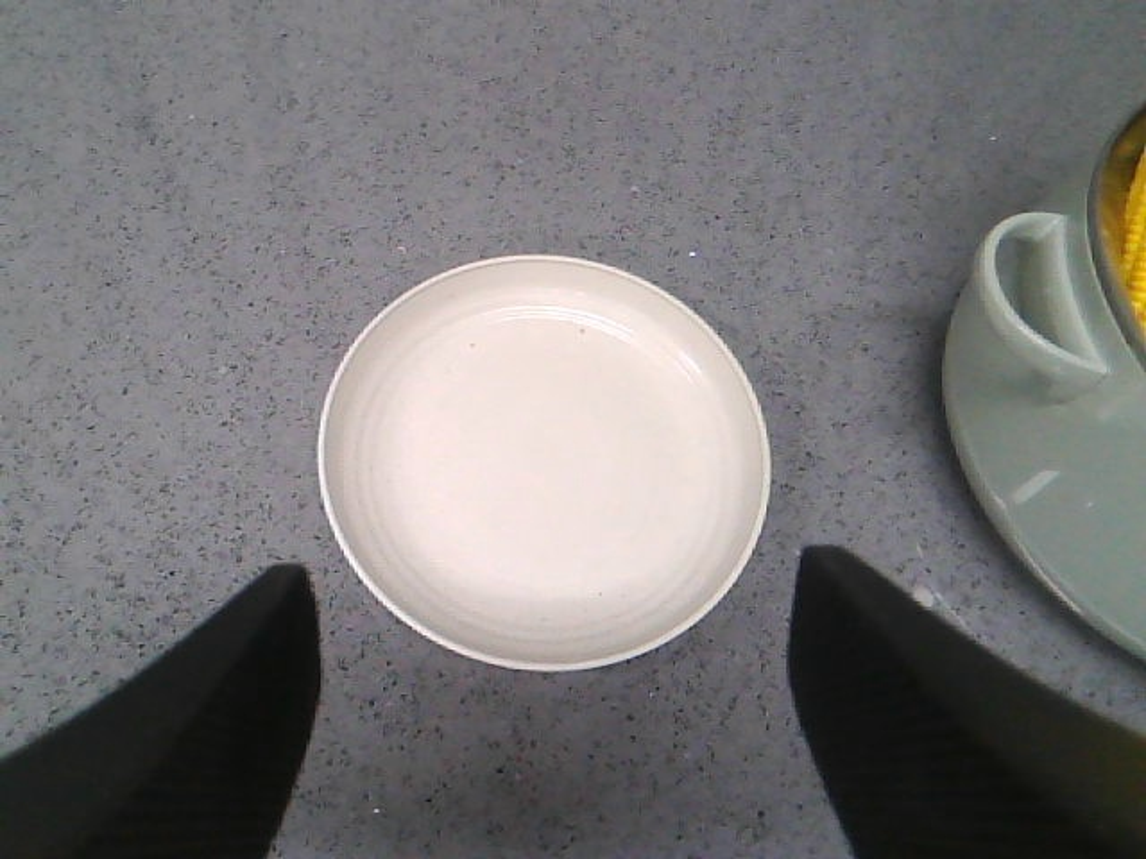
estimated width of the white plate: 19.1cm
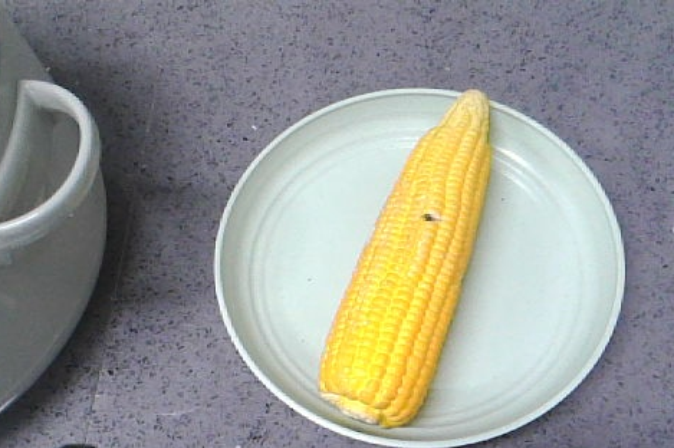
estimated width of the corn @ <394, 315>: 4.5cm
